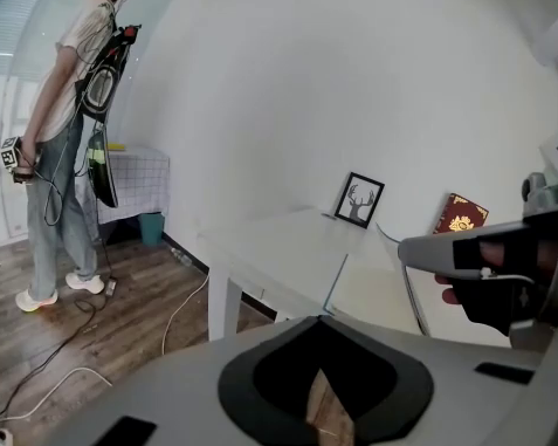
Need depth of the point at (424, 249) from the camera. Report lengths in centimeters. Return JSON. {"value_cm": 9.8}
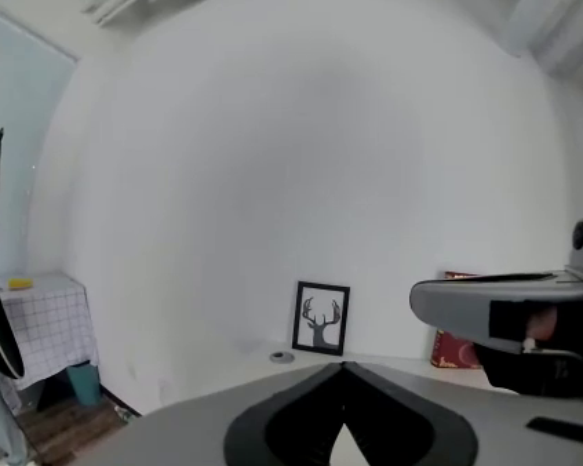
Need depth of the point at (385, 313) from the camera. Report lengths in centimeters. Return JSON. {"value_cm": 50.3}
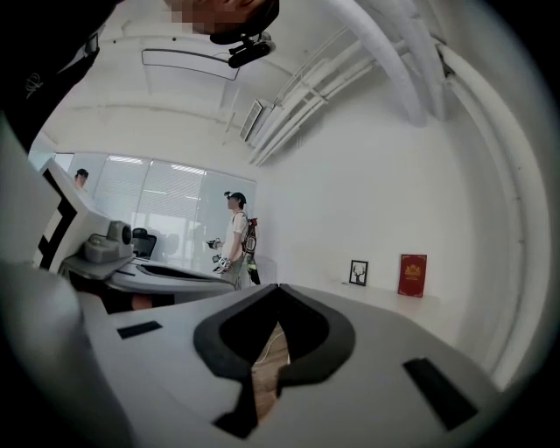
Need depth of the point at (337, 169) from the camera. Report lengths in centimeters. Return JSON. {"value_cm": 135.4}
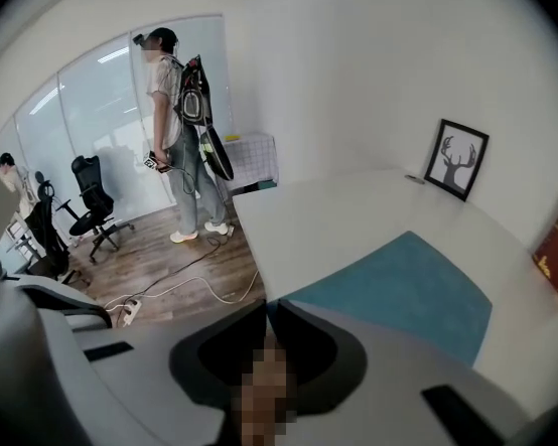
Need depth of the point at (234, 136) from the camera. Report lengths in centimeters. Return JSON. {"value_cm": 140.5}
